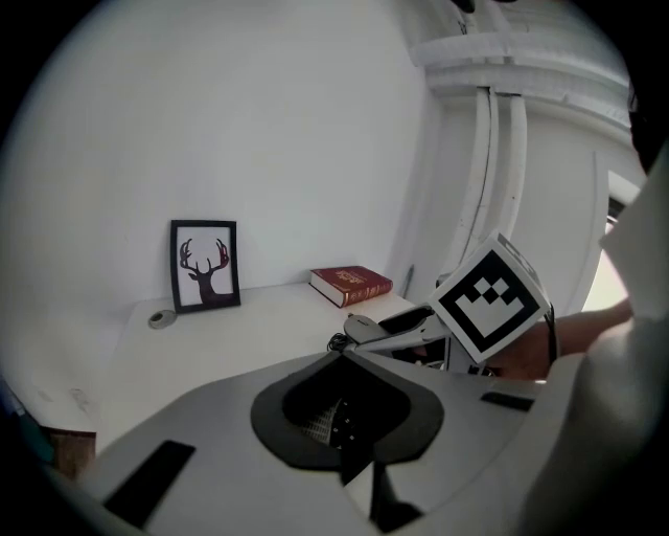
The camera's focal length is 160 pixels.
Looking at this photo, what's the depth of the spot at pixel (381, 226)? (Unit: inches) -> 27.5 in
The spot at pixel (456, 169) and the spot at pixel (192, 306): which one is nearer to the camera? -> the spot at pixel (192, 306)
Which is at a greater distance from the camera, the spot at pixel (446, 208) or the spot at pixel (400, 139)? -> the spot at pixel (446, 208)
What's the distance to the spot at pixel (240, 259) from the camera position? (Unit: inches) -> 15.0 in
